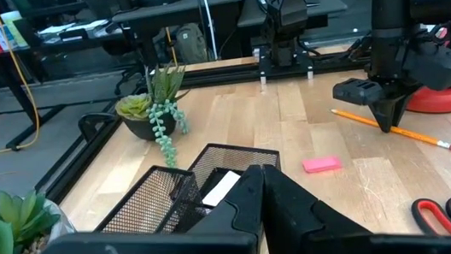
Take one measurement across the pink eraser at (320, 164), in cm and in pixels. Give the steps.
Actual span: about 5.0 cm
Edges: (304, 166), (340, 162)
Span in pixels = sqrt((340 - 304)^2 + (166 - 162)^2) = 36 px
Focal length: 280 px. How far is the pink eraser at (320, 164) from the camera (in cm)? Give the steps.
Depth = focal length * actual span / span in pixels = 280 * 5.0 / 36 = 38.9 cm
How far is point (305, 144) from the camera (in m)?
0.431
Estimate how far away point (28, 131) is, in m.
2.390
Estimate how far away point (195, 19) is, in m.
0.921
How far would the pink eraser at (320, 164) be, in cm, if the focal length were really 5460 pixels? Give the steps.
Depth = focal length * actual span / span in pixels = 5460 * 5.0 / 36 = 758.3 cm
